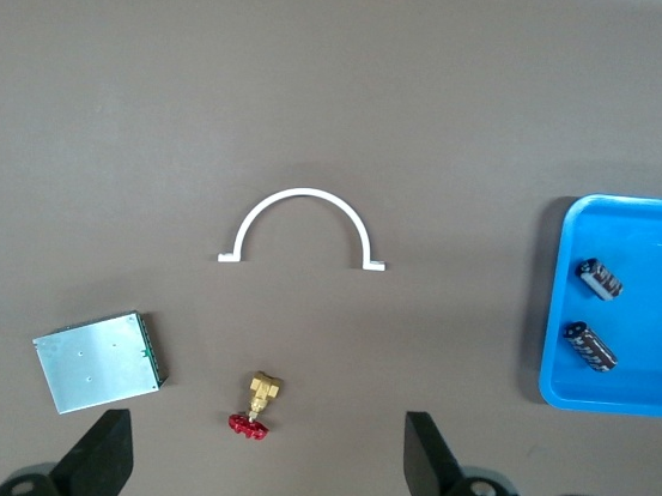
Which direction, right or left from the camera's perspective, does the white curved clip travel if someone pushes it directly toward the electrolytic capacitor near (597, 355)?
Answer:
Right.
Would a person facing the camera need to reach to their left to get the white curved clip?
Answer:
No.
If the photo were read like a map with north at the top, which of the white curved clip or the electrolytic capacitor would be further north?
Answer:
The white curved clip.
